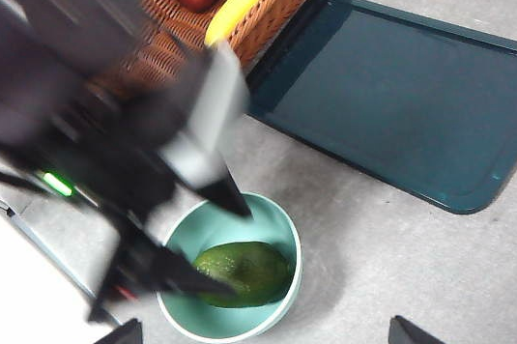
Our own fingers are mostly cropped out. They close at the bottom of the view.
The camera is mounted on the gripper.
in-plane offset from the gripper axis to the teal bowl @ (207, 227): 5.1cm to the left and 6.5cm down
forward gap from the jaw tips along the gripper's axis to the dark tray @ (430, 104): 28.9cm
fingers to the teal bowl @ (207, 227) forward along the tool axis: 24.8cm
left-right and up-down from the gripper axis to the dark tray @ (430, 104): 14.3cm to the right and 3.3cm up
